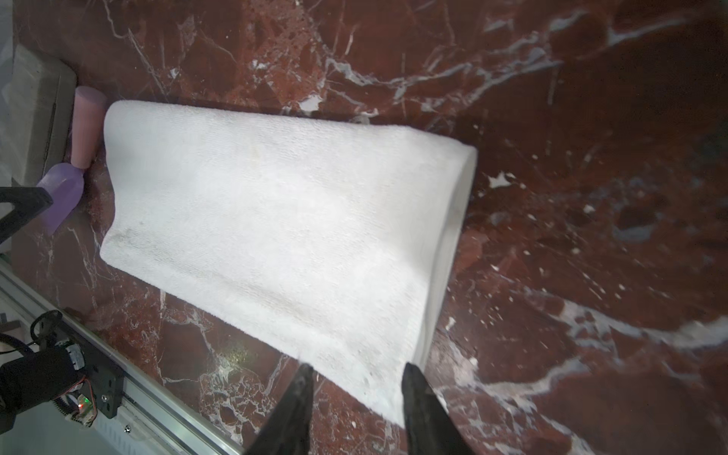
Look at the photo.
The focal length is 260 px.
Operator: Splitting the photo into two halves along a vertical line through the gripper, is the pink foam handle missing from the left or right part? Return JSON.
Robot: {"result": "right"}
Operator: Would at least one of these be false in the camera view: 'the pink foam handle is left of the gripper', 'the gripper is right of the pink foam handle'? Return JSON.
Robot: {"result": "no"}
